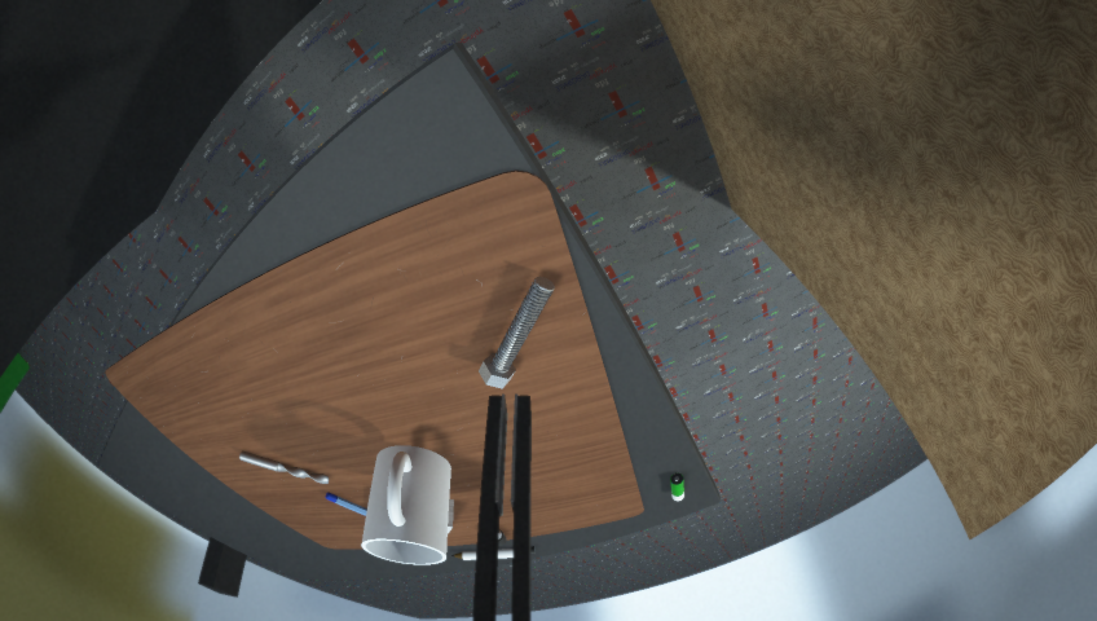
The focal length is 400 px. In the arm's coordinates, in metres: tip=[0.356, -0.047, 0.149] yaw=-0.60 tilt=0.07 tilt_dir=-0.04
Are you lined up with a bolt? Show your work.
Bolt: at (516, 334)
Going straight down, the gripper lands at: (509, 235)
Gap right in the picture ≈ 0.001 m
Gap up in the picture ≈ -0.054 m
Picture right, in the arm's axes = (cos(yaw), sin(yaw)) = (cos(-0.60), sin(-0.60)) = (0.825, -0.565)
Picture up, in the arm's axes = (-sin(yaw), cos(yaw)) = (0.565, 0.825)
Move = gap right * picture right + gap up * picture up = 0.001 * (0.825, -0.565) + (-0.054) * (0.565, 0.825) = (-0.030, -0.045) m
New position = tip + move = (0.356, -0.047) + (-0.030, -0.045) = (0.326, -0.092) m
Length of the move = sqrt((-0.030)^2 + (-0.045)^2) = 0.054 m
Lined up (within 0.02 m)? 0.054 >= 0.02, so no
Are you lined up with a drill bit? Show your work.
Drill bit: at (281, 466)
Going straight down, the gripper lands at: (509, 235)
Gap right in the picture ≈ -0.255 m
Gap up in the picture ≈ -0.230 m
Picture right, in the arm's axes = (cos(yaw), sin(yaw)) = (cos(-0.60), sin(-0.60)) = (0.825, -0.565)
Picture up, in the arm's axes = (-sin(yaw), cos(yaw)) = (0.565, 0.825)
Move = gap right * picture right + gap up * picture up = -0.255 * (0.825, -0.565) + (-0.230) * (0.565, 0.825) = (-0.340, -0.046) m
New position = tip + move = (0.356, -0.047) + (-0.340, -0.046) = (0.016, -0.093) m
Length of the move = sqrt((-0.340)^2 + (-0.046)^2) = 0.343 m
Lined up (within 0.02 m)? 0.343 >= 0.02, so no
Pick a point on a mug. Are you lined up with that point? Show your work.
Mug: at (415, 506)
Going straight down, the gripper lands at: (509, 235)
Gap right in the picture ≈ -0.088 m
Gap up in the picture ≈ -0.191 m
Picture right, in the arm's axes = (cos(yaw), sin(yaw)) = (cos(-0.60), sin(-0.60)) = (0.825, -0.565)
Picture up, in the arm's axes = (-sin(yaw), cos(yaw)) = (0.565, 0.825)
Move = gap right * picture right + gap up * picture up = -0.088 * (0.825, -0.565) + (-0.191) * (0.565, 0.825) = (-0.181, -0.108) m
New position = tip + move = (0.356, -0.047) + (-0.181, -0.108) = (0.175, -0.155) m
Length of the move = sqrt((-0.181)^2 + (-0.108)^2) = 0.211 m
Lined up (within 0.02 m)? 0.211 >= 0.02, so no
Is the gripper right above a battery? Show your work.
Battery: at (677, 487)
Going straight down, the gripper lands at: (509, 235)
Gap right in the picture ≈ 0.153 m
Gap up in the picture ≈ -0.288 m
Picture right, in the arm's axes = (cos(yaw), sin(yaw)) = (cos(-0.60), sin(-0.60)) = (0.825, -0.565)
Picture up, in the arm's axes = (-sin(yaw), cos(yaw)) = (0.565, 0.825)
Move = gap right * picture right + gap up * picture up = 0.153 * (0.825, -0.565) + (-0.288) * (0.565, 0.825) = (-0.036, -0.324) m
New position = tip + move = (0.356, -0.047) + (-0.036, -0.324) = (0.320, -0.371) m
Length of the move = sqrt((-0.036)^2 + (-0.324)^2) = 0.326 m
Lined up (within 0.02 m)? 0.326 >= 0.02, so no
